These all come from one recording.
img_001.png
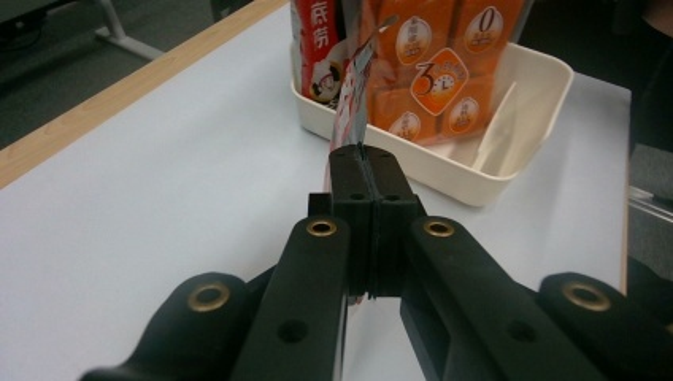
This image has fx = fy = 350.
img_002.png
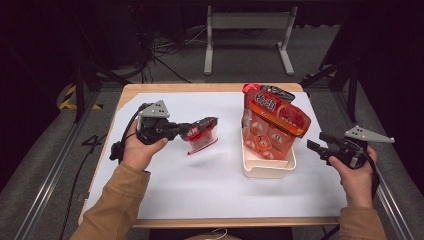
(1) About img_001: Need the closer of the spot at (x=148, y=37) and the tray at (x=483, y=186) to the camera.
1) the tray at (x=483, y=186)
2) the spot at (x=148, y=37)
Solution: 1
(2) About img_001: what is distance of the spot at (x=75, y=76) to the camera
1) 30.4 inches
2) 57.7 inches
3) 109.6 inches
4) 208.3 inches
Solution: 2
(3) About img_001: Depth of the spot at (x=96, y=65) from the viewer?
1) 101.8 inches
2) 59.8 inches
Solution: 2
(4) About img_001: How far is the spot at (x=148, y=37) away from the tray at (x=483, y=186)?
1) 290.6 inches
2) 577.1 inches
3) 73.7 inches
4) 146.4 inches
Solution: 3
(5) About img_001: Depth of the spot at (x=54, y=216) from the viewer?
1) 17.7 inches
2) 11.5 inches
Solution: 2
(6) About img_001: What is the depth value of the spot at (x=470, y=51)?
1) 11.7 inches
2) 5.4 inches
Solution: 1
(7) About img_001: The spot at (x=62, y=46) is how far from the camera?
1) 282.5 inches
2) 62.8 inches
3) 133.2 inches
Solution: 2
